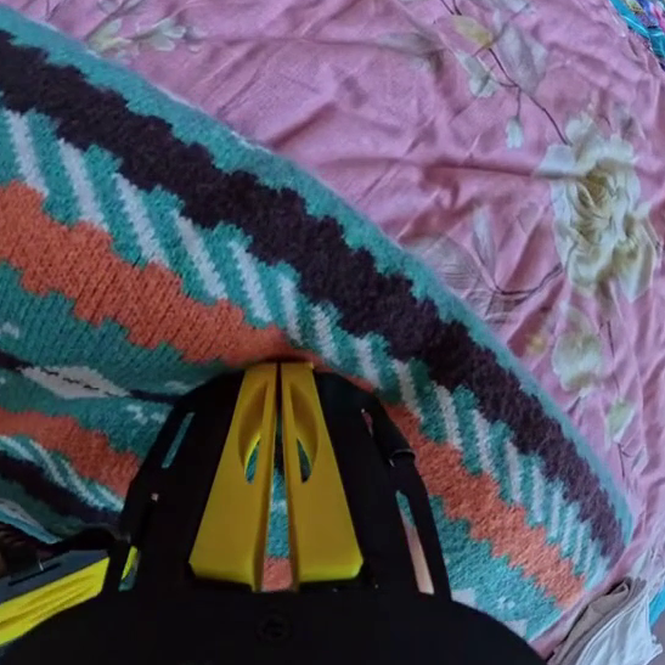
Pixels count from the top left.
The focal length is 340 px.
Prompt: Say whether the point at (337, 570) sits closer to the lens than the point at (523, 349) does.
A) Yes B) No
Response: A

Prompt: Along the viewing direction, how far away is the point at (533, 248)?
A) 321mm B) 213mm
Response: B

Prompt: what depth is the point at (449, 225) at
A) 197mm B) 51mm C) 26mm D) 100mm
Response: A

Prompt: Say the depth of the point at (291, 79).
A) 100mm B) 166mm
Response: B

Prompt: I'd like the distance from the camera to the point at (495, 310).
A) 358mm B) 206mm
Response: B

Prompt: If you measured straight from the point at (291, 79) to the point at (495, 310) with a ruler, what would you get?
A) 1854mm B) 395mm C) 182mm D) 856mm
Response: C

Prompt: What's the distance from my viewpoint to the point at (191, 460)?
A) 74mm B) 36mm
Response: A

